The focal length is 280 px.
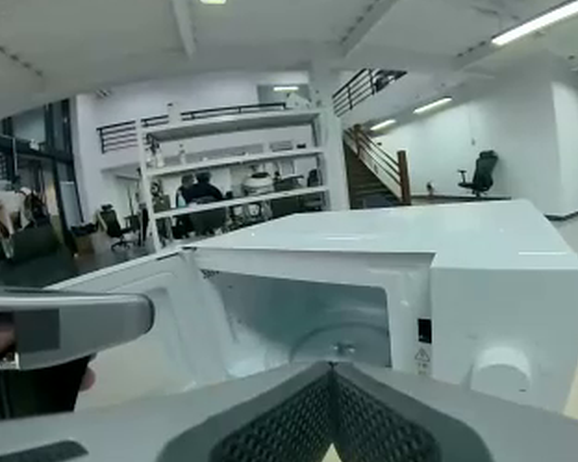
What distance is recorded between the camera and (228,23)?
8.239 ft

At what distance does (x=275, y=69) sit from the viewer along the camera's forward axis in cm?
321.0

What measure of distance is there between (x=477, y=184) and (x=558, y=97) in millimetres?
2055

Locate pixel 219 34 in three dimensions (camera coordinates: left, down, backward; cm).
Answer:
(82.0, -212.2, -268.9)

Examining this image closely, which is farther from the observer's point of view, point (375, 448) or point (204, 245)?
point (204, 245)

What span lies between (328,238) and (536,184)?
519.3cm

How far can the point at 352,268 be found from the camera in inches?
9.17

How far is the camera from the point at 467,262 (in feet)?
0.502

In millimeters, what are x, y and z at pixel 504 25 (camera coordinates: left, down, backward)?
(-2582, -2588, -2347)

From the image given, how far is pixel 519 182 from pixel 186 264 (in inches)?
212.14

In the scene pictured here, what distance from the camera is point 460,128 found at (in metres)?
4.401

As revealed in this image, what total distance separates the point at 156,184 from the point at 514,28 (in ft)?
13.537

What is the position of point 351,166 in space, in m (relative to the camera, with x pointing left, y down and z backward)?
(-1.197, -1.275, -5.300)

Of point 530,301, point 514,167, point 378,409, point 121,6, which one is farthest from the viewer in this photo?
point 514,167

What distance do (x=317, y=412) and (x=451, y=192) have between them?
5.531m

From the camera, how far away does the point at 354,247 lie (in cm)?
23.5

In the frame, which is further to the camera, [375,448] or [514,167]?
[514,167]

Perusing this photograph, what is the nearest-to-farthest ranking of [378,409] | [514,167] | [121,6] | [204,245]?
[378,409] → [204,245] → [121,6] → [514,167]

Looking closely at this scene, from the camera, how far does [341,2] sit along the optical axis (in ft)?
7.534

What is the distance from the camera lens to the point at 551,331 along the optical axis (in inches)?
4.44

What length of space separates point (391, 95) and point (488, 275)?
532.1 centimetres

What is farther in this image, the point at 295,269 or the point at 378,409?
the point at 295,269

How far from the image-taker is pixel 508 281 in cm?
12.8
